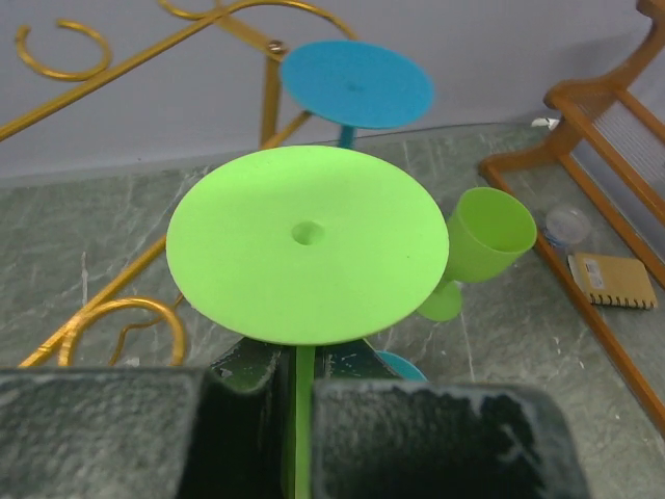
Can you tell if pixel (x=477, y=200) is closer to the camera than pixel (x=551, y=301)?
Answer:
yes
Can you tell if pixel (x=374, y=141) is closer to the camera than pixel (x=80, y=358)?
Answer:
no
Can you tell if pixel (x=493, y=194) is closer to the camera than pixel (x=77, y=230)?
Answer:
yes
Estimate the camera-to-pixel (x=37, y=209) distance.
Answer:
50.3 centimeters
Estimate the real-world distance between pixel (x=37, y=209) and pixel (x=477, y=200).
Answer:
52.6 centimeters
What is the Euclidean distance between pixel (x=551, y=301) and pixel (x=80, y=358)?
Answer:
58.7 centimeters
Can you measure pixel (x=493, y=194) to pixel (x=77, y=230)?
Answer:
49.0 centimeters
